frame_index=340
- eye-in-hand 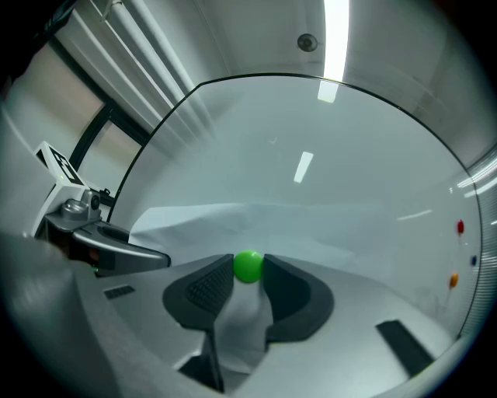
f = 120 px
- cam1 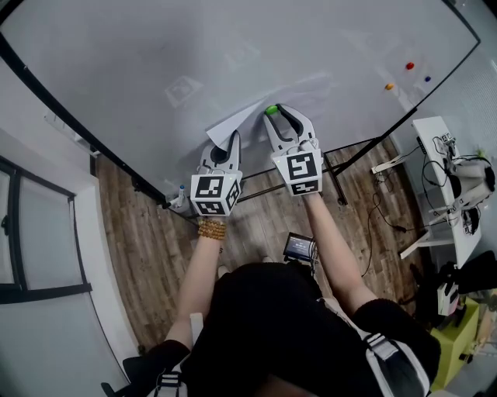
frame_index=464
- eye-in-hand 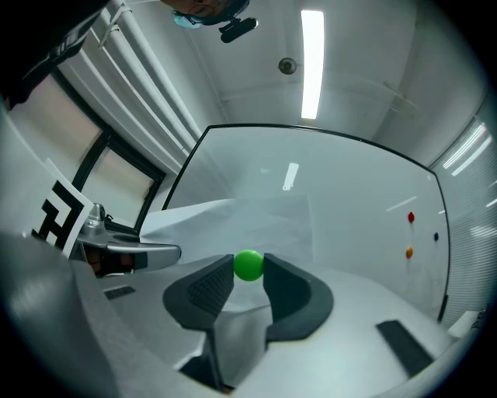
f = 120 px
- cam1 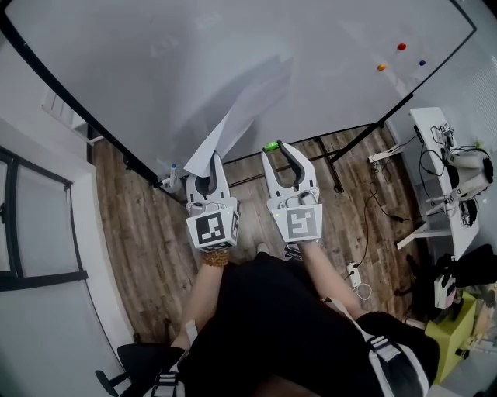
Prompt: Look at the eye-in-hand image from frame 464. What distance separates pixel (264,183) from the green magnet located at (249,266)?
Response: about 0.234 m

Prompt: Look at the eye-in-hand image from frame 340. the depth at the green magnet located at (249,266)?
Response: about 0.110 m

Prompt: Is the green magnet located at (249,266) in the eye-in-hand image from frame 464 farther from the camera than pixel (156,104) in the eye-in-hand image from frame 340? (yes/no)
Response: no

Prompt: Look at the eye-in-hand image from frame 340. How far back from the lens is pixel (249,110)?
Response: about 0.186 m

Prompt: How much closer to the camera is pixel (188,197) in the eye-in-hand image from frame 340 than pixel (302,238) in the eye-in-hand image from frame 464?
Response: 0.087 m

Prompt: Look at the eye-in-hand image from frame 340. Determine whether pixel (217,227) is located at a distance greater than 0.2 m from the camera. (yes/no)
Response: no

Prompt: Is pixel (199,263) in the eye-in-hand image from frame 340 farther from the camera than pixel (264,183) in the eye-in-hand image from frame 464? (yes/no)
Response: no

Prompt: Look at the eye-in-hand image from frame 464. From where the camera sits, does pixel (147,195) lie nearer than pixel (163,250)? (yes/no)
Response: no

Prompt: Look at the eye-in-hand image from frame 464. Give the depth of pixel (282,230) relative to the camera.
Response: about 0.252 m

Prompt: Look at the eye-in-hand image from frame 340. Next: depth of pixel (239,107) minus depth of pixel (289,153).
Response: about 0.059 m

